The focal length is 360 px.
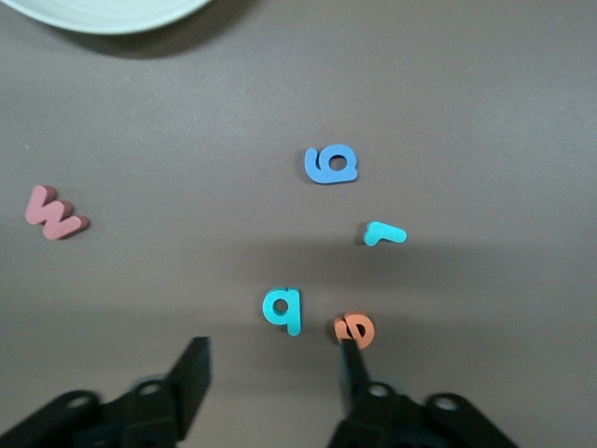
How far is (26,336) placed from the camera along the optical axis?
244 mm

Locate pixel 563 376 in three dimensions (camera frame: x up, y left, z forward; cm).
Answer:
(-11.0, -19.1, 26.0)

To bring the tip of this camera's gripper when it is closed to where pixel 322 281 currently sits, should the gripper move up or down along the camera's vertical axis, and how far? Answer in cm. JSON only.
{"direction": "up", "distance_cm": 2.2}

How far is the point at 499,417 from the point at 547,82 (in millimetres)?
237

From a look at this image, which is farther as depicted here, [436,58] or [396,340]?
[396,340]

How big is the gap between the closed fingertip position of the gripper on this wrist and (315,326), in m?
0.089

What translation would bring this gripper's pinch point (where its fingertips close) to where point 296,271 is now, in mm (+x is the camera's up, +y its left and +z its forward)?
(29, -8, 81)

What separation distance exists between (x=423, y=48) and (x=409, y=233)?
120mm

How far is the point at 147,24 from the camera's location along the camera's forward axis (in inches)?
7.68

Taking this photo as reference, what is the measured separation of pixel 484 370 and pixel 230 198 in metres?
0.217

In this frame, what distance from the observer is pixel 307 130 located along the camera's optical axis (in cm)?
23.3

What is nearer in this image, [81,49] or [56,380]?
[81,49]

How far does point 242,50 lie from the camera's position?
226 millimetres

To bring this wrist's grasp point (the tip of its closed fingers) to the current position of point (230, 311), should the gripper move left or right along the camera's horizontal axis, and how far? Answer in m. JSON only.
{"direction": "left", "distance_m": 0.037}

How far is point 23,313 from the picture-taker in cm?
24.2

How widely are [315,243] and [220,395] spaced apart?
0.128 metres

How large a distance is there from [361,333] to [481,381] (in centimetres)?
9.8

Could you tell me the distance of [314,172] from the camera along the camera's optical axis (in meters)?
0.229

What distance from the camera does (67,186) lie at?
0.233 metres

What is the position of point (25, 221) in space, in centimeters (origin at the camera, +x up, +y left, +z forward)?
(0.3, 18.1, 23.5)

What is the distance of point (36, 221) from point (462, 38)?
296mm

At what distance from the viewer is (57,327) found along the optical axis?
244 mm

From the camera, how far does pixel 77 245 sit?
0.238 metres

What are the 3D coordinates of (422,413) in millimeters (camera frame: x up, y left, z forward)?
(-57, -37, 109)
